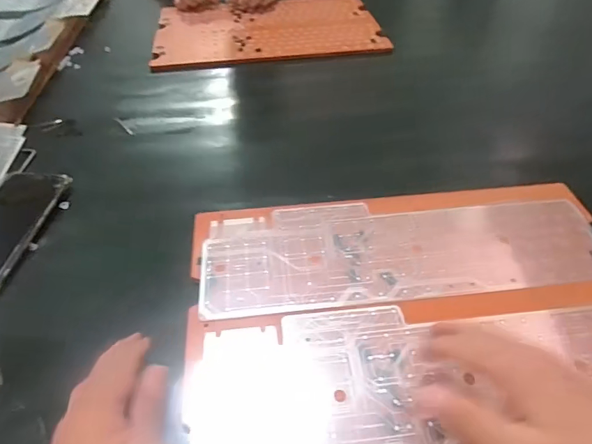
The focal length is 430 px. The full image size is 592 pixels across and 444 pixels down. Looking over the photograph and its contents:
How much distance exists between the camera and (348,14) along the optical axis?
859mm

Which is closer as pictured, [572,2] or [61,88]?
[61,88]

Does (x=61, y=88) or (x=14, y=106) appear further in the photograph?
(x=61, y=88)

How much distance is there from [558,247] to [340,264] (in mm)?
228

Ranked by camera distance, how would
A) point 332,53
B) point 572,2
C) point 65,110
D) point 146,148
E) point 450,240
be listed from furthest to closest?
point 572,2
point 332,53
point 65,110
point 146,148
point 450,240

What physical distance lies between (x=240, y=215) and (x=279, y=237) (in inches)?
2.24

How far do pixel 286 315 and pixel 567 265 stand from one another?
28.4 cm

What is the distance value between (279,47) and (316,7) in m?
0.205

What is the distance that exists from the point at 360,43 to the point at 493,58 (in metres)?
2.033

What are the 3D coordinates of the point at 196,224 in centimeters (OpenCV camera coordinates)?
(-10.7, 0.3, 46.1)

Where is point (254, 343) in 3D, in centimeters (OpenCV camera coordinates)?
(-3.5, 10.4, 36.5)

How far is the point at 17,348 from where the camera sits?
38.2 cm

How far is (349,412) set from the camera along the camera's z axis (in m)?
0.330

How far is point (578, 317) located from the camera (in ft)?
1.254

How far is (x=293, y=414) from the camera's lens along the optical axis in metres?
0.329

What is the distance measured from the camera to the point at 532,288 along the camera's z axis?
40.5cm

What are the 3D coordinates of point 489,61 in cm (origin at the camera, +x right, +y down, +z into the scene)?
(112.5, -93.4, 246.4)

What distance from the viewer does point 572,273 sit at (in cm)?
41.3

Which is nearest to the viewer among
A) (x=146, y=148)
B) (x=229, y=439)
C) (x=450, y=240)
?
(x=229, y=439)

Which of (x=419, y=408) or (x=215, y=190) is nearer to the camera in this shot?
(x=419, y=408)

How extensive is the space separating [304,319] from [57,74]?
2.084ft

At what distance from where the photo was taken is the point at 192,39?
786 millimetres

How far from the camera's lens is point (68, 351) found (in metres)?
0.398
